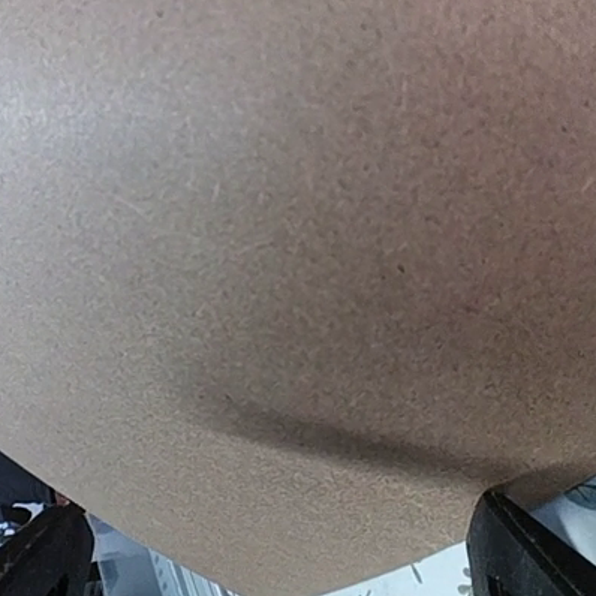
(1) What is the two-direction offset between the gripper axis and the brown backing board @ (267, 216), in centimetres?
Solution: left: 0.2; up: 6.3
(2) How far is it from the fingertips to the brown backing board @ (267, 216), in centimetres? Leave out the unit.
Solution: 6.4
